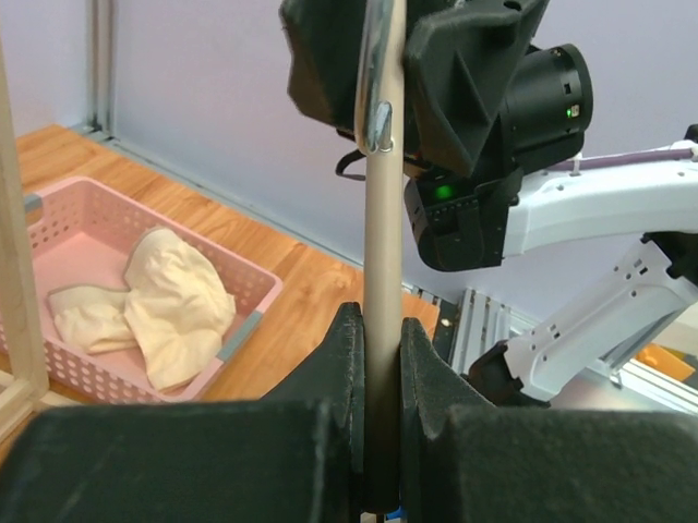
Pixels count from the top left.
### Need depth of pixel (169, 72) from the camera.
80.2 cm

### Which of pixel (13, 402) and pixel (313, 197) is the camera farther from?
pixel (313, 197)

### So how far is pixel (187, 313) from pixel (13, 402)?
17.3 cm

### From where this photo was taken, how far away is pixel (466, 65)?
16.8 cm

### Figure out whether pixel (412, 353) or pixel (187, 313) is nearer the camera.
pixel (412, 353)

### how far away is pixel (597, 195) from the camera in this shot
32.1 cm

